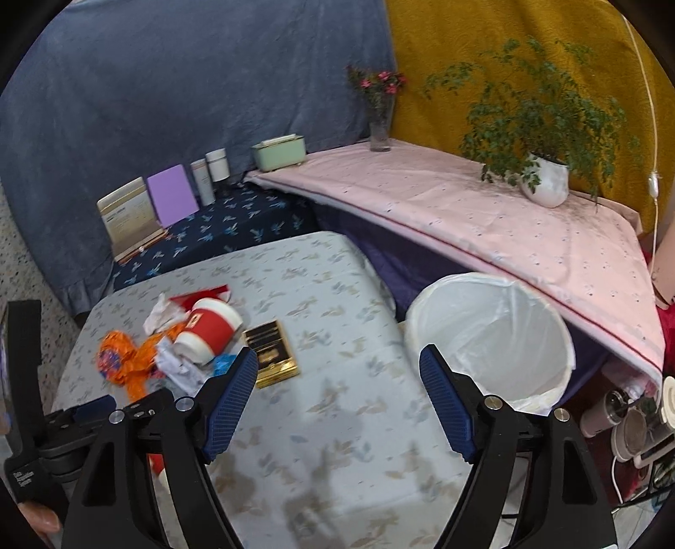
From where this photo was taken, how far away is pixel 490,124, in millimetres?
roughly 528 millimeters
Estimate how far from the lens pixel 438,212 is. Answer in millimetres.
roughly 504 millimeters
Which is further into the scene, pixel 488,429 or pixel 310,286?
pixel 310,286
